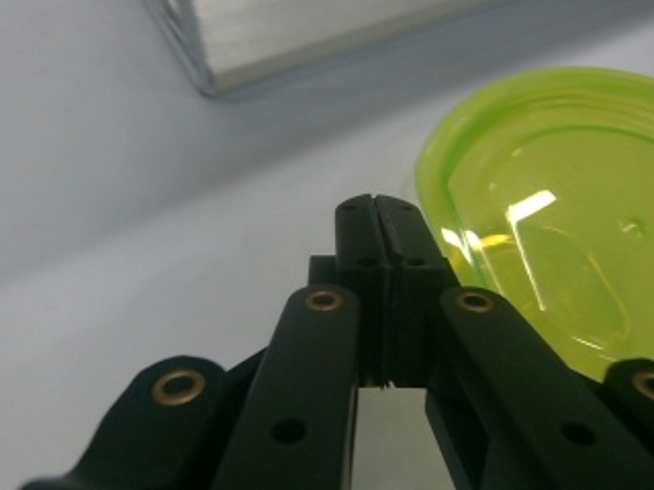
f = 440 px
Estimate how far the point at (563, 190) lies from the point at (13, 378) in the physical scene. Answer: 20.6 cm
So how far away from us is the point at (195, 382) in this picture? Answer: 6.3 cm
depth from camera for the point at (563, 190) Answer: 17.8 cm
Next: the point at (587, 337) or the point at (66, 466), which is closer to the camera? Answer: the point at (66, 466)
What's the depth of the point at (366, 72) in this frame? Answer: 20.9 cm
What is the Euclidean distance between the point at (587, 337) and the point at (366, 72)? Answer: 14.7 cm
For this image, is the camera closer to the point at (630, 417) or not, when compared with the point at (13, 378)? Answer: yes
